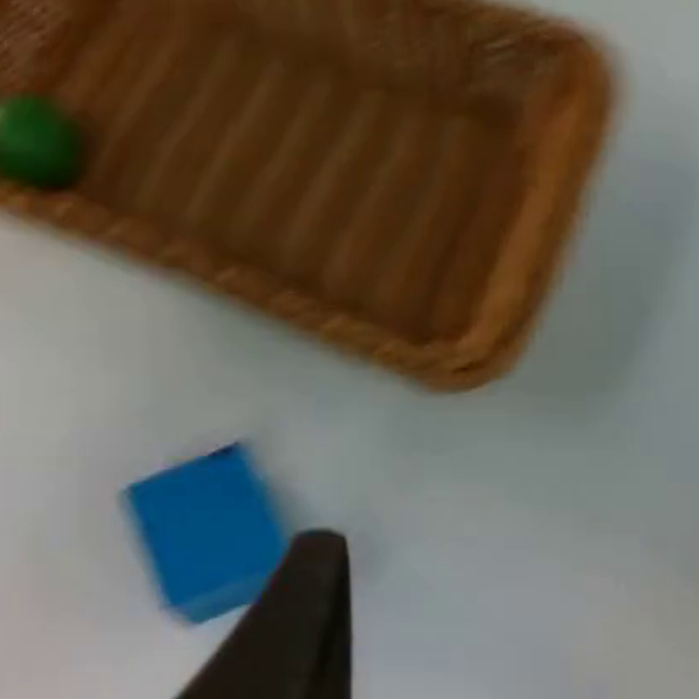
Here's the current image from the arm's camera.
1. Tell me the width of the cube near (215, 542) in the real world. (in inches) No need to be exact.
around 2 inches
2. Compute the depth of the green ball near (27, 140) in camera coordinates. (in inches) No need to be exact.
around 18 inches
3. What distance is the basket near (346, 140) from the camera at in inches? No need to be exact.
around 20 inches
